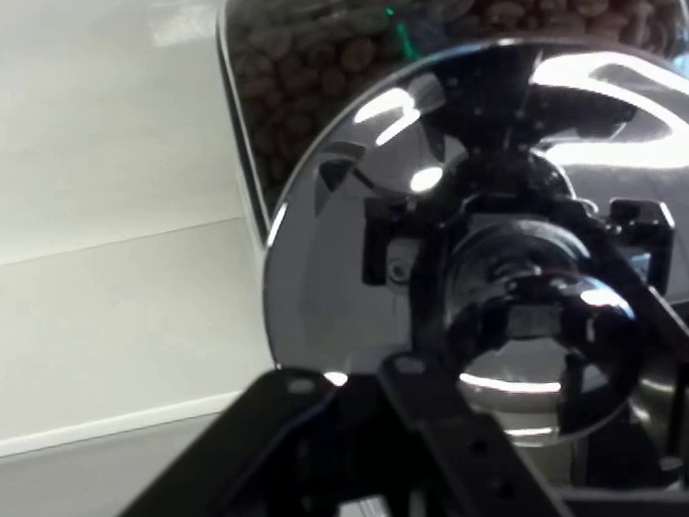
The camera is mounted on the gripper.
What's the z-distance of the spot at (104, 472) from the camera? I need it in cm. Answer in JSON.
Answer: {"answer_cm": 37}
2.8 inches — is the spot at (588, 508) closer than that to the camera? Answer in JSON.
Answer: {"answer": false}
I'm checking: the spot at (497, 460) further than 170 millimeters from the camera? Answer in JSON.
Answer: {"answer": false}
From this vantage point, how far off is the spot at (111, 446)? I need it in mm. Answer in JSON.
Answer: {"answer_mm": 379}
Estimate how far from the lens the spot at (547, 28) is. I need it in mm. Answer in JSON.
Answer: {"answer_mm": 193}
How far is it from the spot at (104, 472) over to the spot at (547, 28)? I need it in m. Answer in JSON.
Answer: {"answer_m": 0.30}
